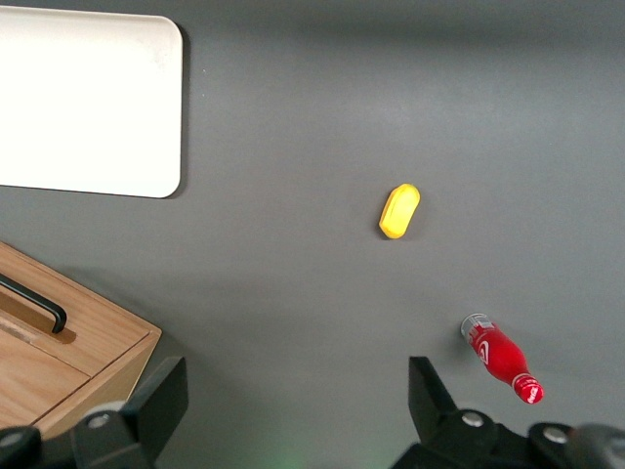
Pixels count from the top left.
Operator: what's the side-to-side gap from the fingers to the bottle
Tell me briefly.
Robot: 0.249 meters right, roughly.
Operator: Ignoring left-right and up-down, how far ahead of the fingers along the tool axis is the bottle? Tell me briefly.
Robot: Approximately 0.316 meters.
